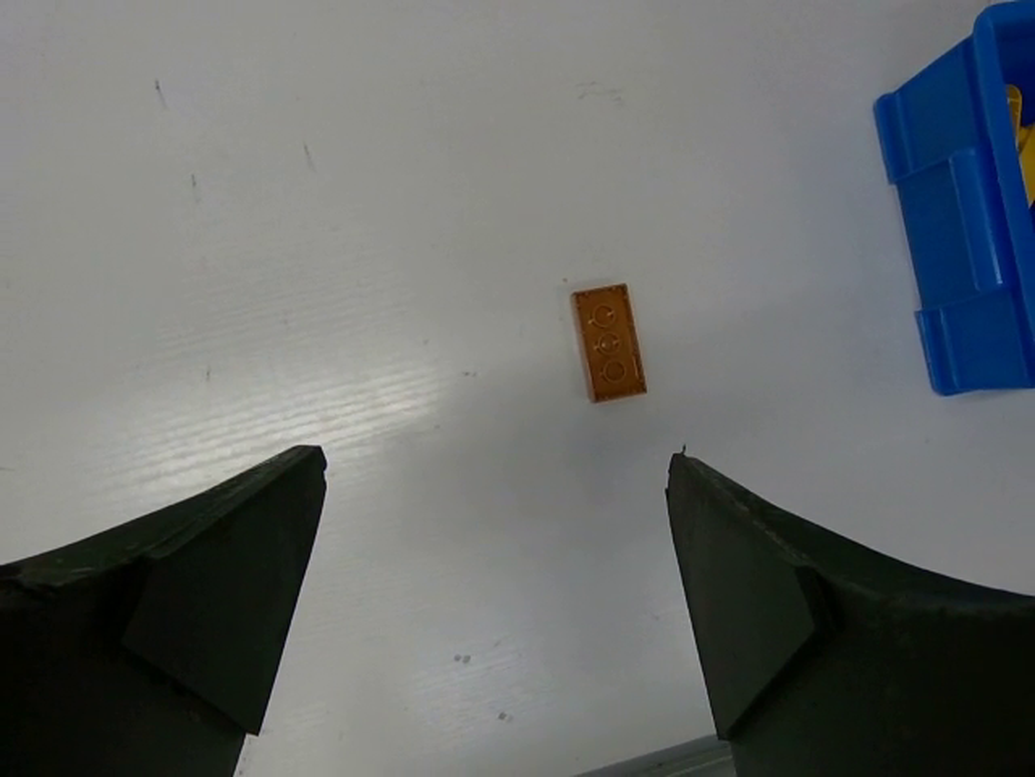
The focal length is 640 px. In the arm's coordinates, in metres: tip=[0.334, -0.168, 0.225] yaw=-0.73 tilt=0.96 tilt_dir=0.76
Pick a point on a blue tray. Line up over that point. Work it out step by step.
Blue tray: pixel (963, 211)
Where the gripper would land: (462, 448)
Gap right in the image ≈ 0.257 m
Gap up in the image ≈ 0.127 m
Image right, in the arm's axes = (cos(yaw), sin(yaw)) = (cos(-0.73), sin(-0.73)) = (0.745, -0.667)
Image up, in the arm's axes = (-sin(yaw), cos(yaw)) = (0.667, 0.745)
Move = gap right × image right + gap up × image up = 0.257 × (0.745, -0.667) + 0.127 × (0.667, 0.745) = (0.276, -0.077) m
Goal = tip + move = (0.334, -0.168) + (0.276, -0.077) = (0.610, -0.245) m
Length of the move = √(0.276² + (-0.077)²) = 0.287 m
Lined up to begin with (within 0.02 m)? 0.287 ≥ 0.02, so no
